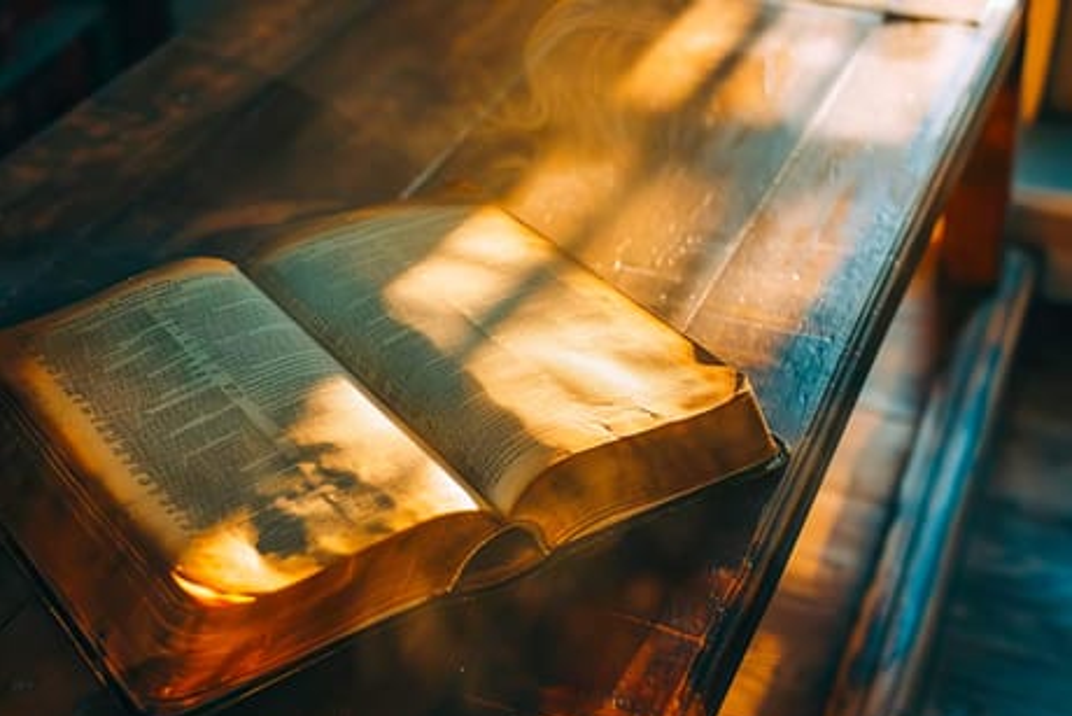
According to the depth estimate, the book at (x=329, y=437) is 91.8 cm from the camera.
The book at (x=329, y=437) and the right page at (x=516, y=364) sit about 8.2 cm from each other.
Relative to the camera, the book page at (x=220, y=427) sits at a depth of 92.8 cm.
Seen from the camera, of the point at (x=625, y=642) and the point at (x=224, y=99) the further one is the point at (x=224, y=99).
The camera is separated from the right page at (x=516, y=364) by 95.6 cm.
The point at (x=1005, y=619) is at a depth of 138.6 cm.
